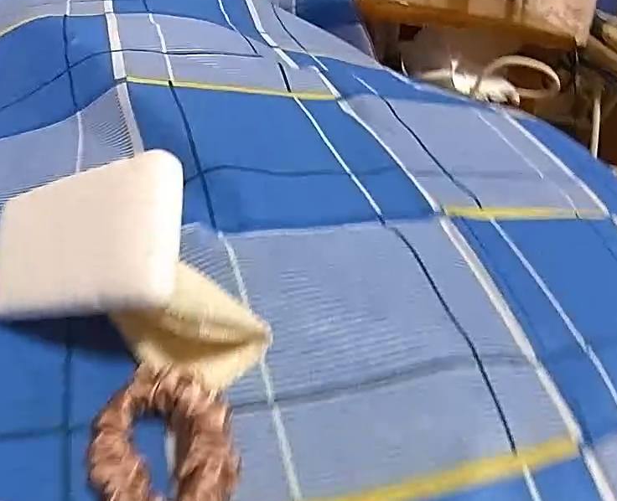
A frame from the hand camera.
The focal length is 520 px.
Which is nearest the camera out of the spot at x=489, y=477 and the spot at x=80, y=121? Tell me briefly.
Pretty sure it's the spot at x=489, y=477.

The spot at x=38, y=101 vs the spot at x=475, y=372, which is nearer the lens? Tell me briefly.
I'd say the spot at x=475, y=372.

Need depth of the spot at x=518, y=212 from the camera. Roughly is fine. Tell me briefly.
It's roughly 33 centimetres from the lens.

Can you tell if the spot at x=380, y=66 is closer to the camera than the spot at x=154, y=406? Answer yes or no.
No

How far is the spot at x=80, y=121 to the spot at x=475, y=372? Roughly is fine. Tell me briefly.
Roughly 31 centimetres.

